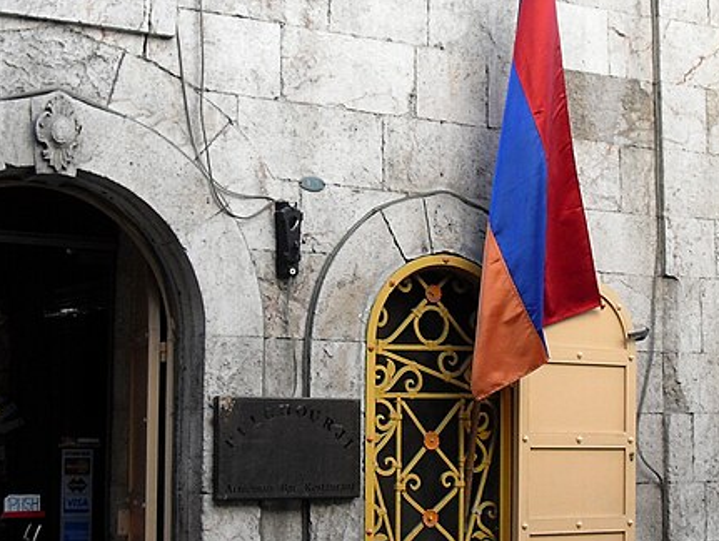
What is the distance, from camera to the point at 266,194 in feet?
22.1

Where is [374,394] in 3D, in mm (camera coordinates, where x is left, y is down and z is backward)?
(-68, 553, -6927)

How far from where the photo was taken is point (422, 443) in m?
7.07

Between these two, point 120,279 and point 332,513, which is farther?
point 120,279

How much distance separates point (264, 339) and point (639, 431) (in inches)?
81.4

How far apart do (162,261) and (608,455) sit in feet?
7.66

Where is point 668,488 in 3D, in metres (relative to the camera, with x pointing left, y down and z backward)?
(-1.53, 1.08, -7.64)

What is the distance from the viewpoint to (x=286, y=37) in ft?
22.5

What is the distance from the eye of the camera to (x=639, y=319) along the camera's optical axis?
7646 millimetres

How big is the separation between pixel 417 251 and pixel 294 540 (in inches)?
55.4

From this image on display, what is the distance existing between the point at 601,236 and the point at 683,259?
20.5 inches

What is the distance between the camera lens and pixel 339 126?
6.95 m

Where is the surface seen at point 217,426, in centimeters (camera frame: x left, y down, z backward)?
(59, 65, -650)

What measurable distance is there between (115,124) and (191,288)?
0.76m

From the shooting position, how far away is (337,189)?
6927 millimetres

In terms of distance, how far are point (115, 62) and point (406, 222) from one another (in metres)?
1.49

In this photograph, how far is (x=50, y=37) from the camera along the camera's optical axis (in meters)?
6.36

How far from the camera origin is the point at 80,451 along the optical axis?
8368 mm

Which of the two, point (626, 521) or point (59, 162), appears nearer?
point (59, 162)

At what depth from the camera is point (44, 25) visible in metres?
6.36
